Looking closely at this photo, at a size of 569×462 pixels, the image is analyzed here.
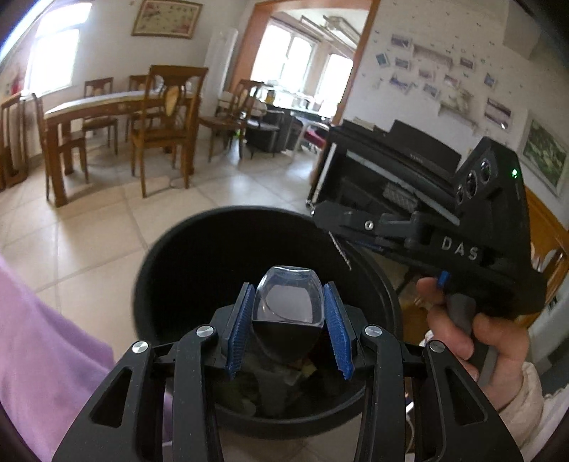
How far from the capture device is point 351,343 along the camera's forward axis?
72 mm

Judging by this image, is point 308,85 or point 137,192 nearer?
point 137,192

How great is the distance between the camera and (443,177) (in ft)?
3.616

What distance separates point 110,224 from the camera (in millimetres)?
1054

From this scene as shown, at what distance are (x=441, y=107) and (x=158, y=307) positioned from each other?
2.043 m

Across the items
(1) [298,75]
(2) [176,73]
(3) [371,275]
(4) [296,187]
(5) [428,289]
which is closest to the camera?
(5) [428,289]

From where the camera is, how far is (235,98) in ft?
6.946

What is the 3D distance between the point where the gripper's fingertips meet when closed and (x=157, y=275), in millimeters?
123

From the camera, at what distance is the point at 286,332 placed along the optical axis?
11.0cm

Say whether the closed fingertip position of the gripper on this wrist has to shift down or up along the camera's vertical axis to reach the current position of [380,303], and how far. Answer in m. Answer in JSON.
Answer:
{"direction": "down", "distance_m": 0.042}

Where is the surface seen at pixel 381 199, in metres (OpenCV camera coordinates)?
(0.572, -0.224, 1.196)

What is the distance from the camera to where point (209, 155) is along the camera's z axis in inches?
81.05

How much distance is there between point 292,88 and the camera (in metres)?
3.352

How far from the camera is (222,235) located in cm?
26.1

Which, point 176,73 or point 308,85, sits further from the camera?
point 308,85

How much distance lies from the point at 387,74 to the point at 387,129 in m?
0.533

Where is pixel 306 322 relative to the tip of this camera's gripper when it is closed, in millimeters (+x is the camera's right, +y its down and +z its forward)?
(11, 10, -20)

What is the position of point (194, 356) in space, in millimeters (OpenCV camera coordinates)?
(-31, 40, 62)

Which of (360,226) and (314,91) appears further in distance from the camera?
(314,91)

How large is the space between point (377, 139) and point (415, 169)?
1.074 ft

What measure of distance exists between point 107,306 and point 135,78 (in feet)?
9.153

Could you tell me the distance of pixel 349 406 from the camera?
114 mm

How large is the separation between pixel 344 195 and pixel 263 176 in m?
1.061

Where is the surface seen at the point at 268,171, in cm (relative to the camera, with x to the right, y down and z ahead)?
(-17.8, -71.0, 226.2)

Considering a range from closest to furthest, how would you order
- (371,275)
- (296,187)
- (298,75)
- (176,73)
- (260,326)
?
(260,326), (371,275), (176,73), (296,187), (298,75)

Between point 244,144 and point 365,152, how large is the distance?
1.840 meters

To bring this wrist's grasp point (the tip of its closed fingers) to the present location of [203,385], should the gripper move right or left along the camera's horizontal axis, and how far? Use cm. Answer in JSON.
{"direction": "left", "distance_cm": 2.4}
